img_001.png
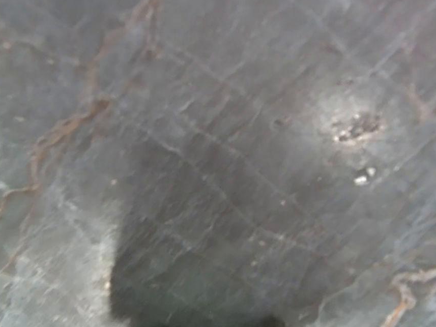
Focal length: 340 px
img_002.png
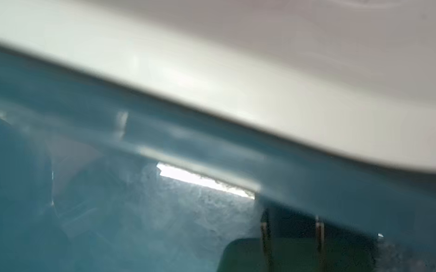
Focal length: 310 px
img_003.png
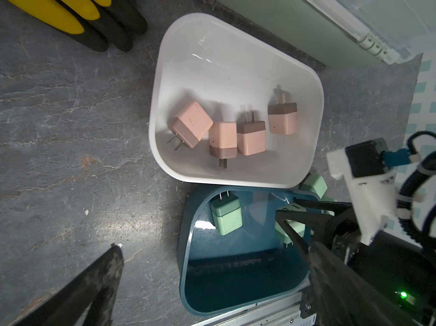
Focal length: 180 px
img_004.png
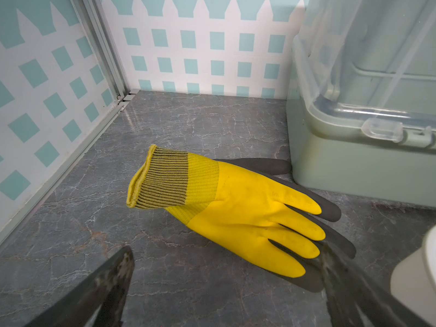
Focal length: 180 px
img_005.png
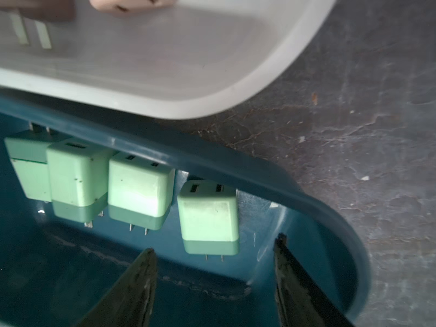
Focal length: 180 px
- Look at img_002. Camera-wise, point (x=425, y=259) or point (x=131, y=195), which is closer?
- Point (x=425, y=259)
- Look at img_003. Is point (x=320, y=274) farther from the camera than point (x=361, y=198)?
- No
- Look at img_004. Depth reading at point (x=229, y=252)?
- 7.4in
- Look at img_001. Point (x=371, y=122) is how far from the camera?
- 3.2in
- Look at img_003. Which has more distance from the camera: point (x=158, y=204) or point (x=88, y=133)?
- Point (x=158, y=204)
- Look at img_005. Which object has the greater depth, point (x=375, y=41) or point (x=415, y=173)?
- Point (x=415, y=173)
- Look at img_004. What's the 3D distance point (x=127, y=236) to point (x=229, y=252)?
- 4.3in
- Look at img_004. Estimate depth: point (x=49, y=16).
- 12.1in
